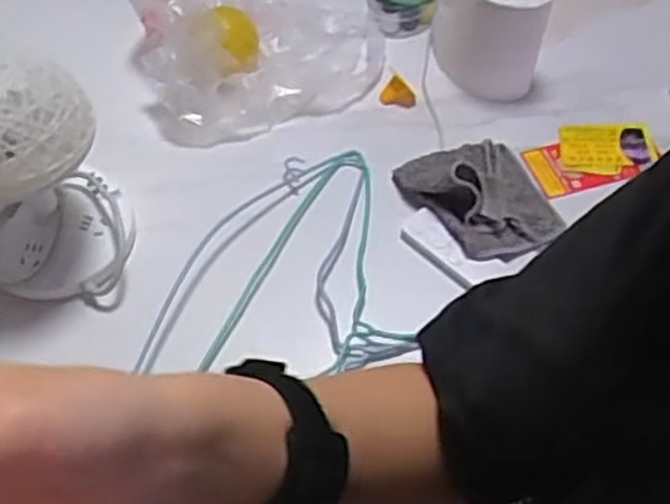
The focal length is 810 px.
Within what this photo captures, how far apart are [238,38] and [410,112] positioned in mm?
213

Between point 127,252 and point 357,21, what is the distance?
44.6 cm

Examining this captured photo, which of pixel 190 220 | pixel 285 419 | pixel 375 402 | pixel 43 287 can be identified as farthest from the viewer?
pixel 190 220

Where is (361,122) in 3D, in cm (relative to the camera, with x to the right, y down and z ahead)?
(3.0, -14.6, 91.5)

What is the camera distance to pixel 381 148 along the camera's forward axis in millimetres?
902

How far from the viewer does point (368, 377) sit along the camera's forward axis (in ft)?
1.308

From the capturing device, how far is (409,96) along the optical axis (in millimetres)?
955

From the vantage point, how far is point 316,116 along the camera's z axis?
0.913 meters

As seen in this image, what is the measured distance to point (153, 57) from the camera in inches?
34.04

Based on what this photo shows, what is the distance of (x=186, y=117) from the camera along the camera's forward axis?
0.856 m

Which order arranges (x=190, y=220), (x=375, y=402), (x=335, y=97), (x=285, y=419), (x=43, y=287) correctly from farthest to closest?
(x=335, y=97) > (x=190, y=220) > (x=43, y=287) > (x=375, y=402) > (x=285, y=419)

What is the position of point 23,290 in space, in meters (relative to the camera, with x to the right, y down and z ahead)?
(-0.283, 0.035, 0.737)

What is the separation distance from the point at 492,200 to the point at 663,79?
0.475 meters

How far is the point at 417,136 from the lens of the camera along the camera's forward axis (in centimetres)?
92.1

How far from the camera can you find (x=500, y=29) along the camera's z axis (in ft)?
3.319

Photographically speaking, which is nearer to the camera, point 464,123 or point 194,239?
point 194,239

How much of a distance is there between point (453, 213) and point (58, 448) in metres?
0.619

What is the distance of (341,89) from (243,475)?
27.14 inches

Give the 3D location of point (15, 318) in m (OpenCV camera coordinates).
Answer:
(-0.292, 0.061, 0.744)

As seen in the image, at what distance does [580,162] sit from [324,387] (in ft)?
2.064

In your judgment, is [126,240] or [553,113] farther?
[553,113]

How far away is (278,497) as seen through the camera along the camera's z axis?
32.7 centimetres

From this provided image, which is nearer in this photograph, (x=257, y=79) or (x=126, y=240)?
(x=126, y=240)
